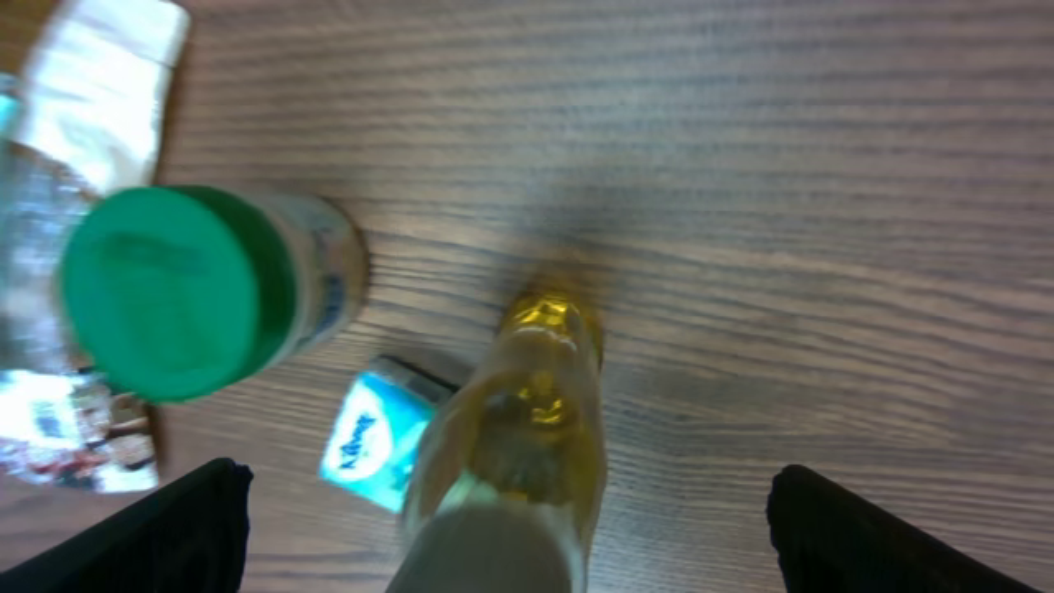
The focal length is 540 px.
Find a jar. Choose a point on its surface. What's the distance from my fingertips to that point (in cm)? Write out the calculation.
Where the fingertips would meet: at (521, 490), depth ≈ 9.5 cm
Jar: at (214, 277), depth ≈ 15.6 cm
Ahead = object depth − fingertip depth = 15.6 − 9.5 = 6.1 cm
Right of the fingertips ≈ -9.0 cm
Down from the fingertips ≈ -4.0 cm
Straight-line distance = √(ahead² + right² + down²) = √(6.1² + (-9.0)² + (-4.0)²) = 11.6 cm
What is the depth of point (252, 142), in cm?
23.4
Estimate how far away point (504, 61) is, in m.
0.216
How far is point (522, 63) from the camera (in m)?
0.215
